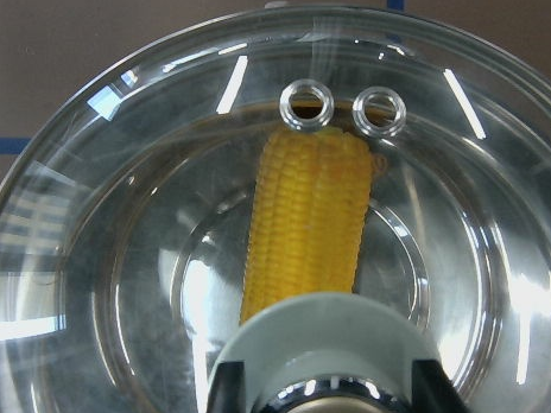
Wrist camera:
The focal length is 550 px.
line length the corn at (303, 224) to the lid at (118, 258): 0.080 m.
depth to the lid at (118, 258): 0.238 m.
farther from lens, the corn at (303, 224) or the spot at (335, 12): The corn at (303, 224).
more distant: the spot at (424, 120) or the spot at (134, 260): The spot at (134, 260).
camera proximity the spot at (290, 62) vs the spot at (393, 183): The spot at (290, 62).
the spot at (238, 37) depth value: 0.187 m.
